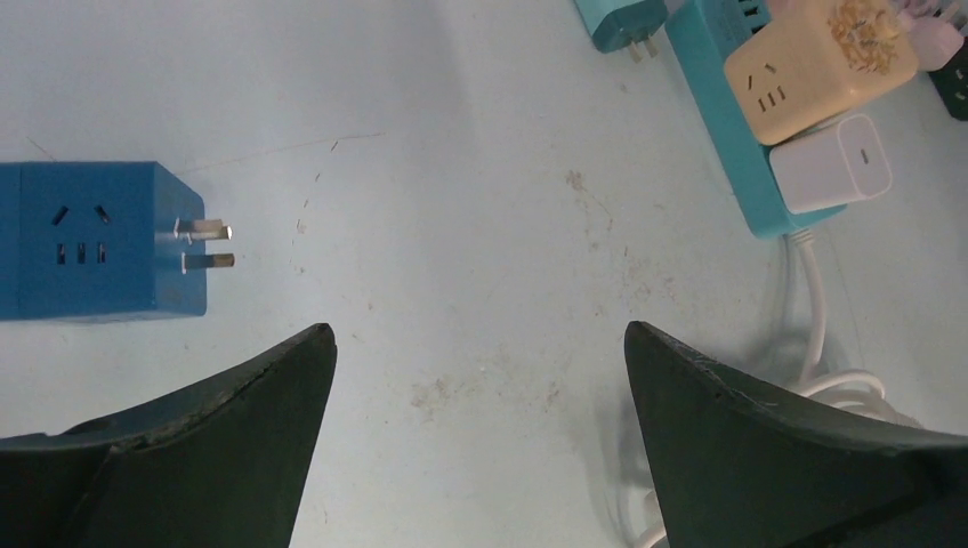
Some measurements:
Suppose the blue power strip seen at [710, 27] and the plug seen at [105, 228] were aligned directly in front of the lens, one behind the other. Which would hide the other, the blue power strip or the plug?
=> The plug.
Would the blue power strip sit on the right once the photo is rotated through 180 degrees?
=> No.
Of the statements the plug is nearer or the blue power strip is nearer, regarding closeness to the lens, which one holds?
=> The plug is nearer.
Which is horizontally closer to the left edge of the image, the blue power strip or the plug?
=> The plug.
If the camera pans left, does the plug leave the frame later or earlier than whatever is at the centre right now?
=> Later.
